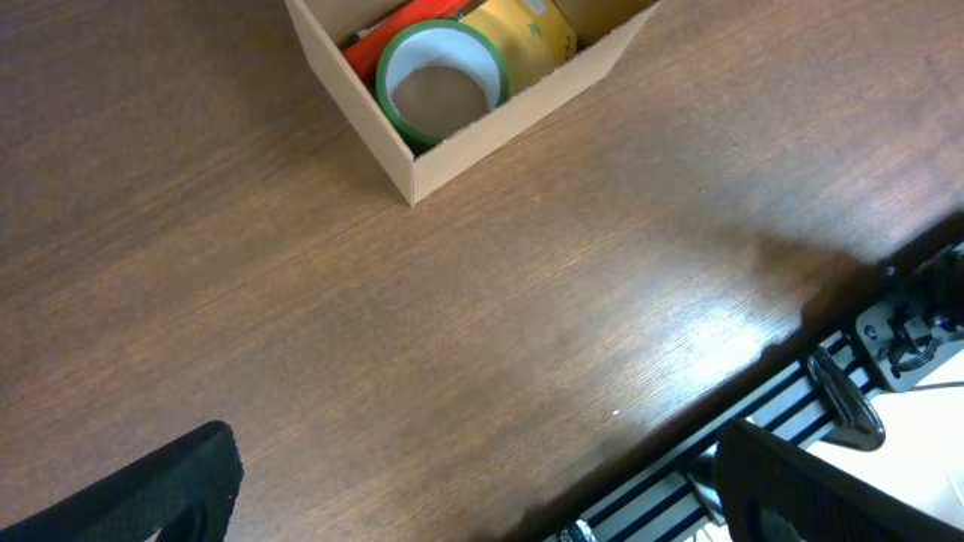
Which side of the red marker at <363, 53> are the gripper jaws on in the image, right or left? right
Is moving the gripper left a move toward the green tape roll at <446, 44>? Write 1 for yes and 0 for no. 1
